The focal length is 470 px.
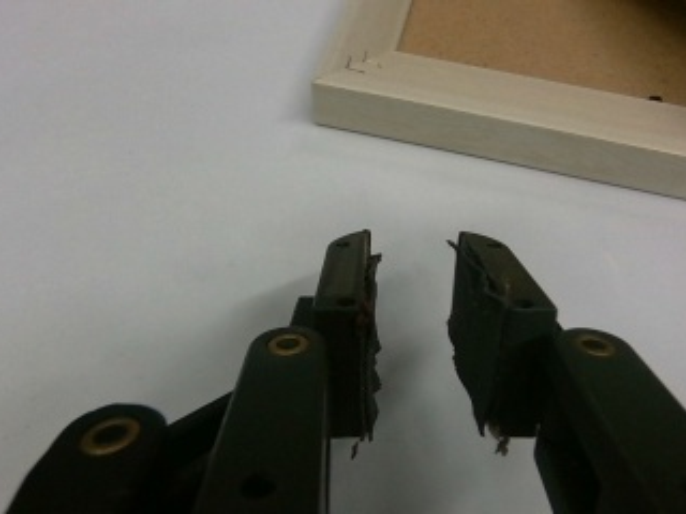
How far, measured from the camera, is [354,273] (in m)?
0.085

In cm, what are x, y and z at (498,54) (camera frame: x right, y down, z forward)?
(6.2, -8.1, 18.2)

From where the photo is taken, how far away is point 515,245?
142mm

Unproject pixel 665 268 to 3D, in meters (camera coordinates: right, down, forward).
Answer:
(0.099, 0.004, 0.137)

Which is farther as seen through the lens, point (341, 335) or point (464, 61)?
point (464, 61)

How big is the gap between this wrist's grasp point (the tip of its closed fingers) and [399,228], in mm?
37

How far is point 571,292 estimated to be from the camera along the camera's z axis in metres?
0.133

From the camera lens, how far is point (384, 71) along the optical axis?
0.501 ft

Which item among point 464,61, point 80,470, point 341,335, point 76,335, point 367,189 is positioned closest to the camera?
point 80,470

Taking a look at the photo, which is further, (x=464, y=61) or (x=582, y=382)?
(x=464, y=61)

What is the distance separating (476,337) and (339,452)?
0.168 feet

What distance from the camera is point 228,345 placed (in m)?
0.128

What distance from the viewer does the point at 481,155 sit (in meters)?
0.158

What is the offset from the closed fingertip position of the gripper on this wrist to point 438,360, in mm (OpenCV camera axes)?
(9, 21, 12)

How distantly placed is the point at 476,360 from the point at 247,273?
0.077 metres

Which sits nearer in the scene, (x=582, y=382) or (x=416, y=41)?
(x=582, y=382)

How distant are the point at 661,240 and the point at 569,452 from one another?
4.23 inches

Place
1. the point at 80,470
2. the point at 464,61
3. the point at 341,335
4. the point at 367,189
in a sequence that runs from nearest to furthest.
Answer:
the point at 80,470
the point at 341,335
the point at 367,189
the point at 464,61

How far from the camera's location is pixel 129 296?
136mm

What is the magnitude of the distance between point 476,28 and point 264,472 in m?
0.193

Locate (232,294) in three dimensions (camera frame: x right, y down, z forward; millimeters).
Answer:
(-31, 11, 136)

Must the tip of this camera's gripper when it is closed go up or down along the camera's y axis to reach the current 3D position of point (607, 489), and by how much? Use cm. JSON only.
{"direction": "down", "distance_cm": 2.0}

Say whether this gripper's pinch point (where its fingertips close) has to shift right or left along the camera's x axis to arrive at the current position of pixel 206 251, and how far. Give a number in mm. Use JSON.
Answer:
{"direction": "left", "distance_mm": 57}

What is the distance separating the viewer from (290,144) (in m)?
0.163

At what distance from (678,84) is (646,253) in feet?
0.271

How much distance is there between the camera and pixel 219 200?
0.152m
